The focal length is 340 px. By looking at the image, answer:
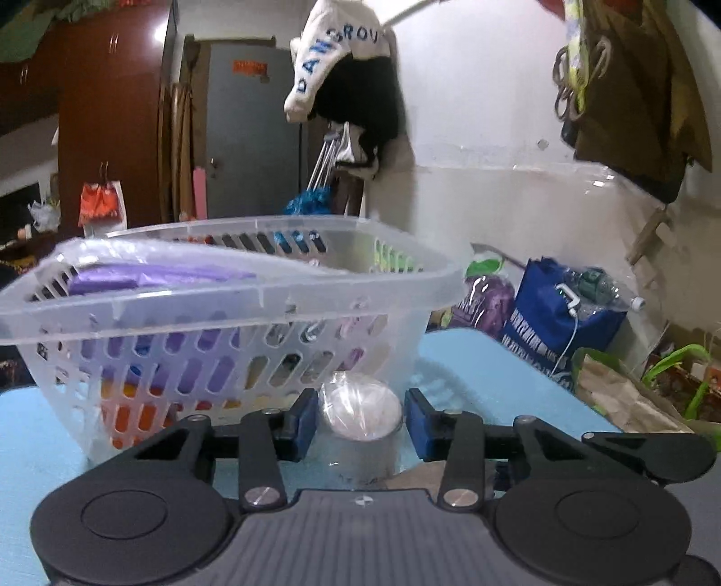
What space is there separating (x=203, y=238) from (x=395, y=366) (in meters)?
0.212

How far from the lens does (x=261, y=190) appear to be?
96.28 inches

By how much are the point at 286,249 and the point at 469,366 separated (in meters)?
0.217

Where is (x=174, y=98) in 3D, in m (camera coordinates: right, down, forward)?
(-1.438, -1.710, 1.869)

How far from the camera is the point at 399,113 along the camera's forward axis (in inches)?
47.21

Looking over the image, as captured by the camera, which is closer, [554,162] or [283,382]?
[283,382]

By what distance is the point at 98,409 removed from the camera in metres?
0.147

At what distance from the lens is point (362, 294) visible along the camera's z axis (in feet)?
0.494

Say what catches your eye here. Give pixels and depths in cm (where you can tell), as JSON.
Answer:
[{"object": "plastic-wrapped grey roll", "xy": [361, 410], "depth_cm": 14.6}, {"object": "clear plastic basket", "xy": [235, 325]}, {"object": "blue table", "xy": [487, 374], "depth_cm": 31.9}, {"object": "brown wardrobe", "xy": [108, 113], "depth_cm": 141.8}, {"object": "blue bag", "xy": [554, 325], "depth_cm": 59.4}]

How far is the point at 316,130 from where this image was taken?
7.705 feet

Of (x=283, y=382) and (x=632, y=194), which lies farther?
(x=632, y=194)

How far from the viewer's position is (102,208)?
1.616 metres

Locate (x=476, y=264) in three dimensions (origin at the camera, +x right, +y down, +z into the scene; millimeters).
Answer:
(346, -168, 964)

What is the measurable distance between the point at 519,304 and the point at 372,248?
21.70 inches

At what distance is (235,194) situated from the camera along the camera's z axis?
2349 millimetres

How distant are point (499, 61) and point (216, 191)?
218.1 centimetres

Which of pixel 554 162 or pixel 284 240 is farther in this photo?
pixel 554 162

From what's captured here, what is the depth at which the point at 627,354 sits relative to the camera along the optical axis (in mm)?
578
